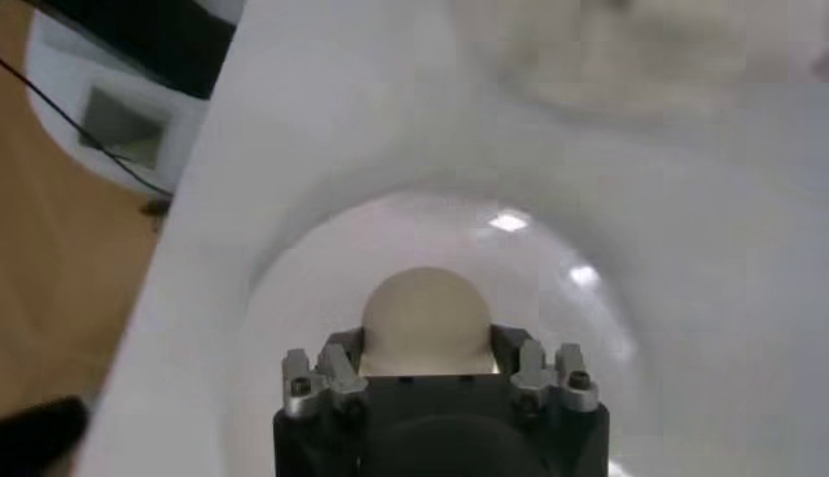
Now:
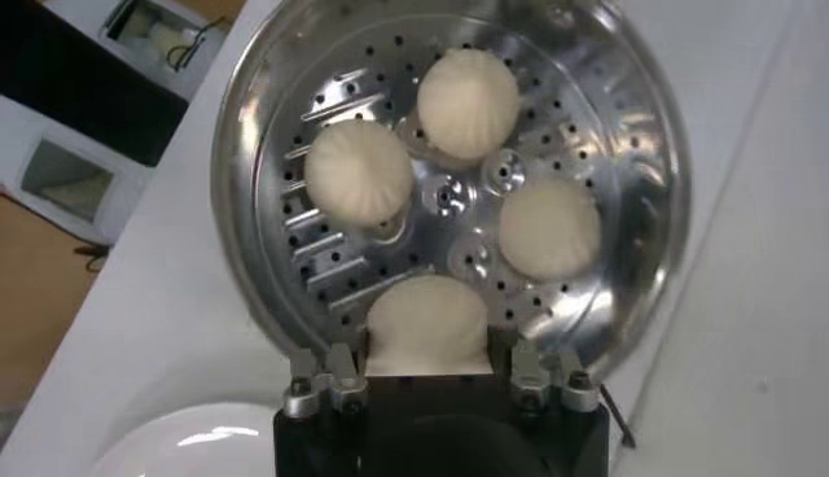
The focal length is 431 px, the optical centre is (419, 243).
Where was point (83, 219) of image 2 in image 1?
[143, 167]
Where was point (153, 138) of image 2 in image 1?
[207, 65]
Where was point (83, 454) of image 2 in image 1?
[234, 292]
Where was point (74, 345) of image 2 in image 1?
[203, 162]
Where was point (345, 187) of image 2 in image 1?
out of view
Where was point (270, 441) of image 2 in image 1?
[462, 249]
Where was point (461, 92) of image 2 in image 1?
out of view
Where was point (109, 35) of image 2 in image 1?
out of view
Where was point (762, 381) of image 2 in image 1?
out of view
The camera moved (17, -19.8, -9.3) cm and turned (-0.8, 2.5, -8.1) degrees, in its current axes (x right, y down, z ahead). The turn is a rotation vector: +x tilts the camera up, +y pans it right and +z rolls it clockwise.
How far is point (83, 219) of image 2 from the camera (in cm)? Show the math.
Same point in image 1: (143, 167)
Lens distortion: small
Without the rotation = (143, 167) rotated by (0.8, -2.5, 8.1) degrees = (129, 118)
Disparity in y = 118 - 219 = -101 px
Pixels from centre = 118 - 243 = -125 px
Depth = (focal length * move down - pixels from centre * move ahead) / disparity = (431 * (-19.8) - (-125) * (-9.3)) / (-101) = (-8533.8 - 1162.5) / (-101) = -9696.3 / (-101) = 96.0 cm
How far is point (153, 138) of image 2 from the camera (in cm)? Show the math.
Same point in image 1: (207, 65)
Lens distortion: small
Without the rotation = (207, 65) rotated by (0.8, -2.5, 8.1) degrees = (210, 24)
Disparity in y = 24 - 138 = -114 px
Pixels from centre = 24 - 243 = -219 px
Depth = (focal length * move down - pixels from centre * move ahead) / disparity = (431 * (-19.8) - (-219) * (-9.3)) / (-114) = (-8533.8 - 2036.7) / (-114) = -10570.5 / (-114) = 92.7 cm
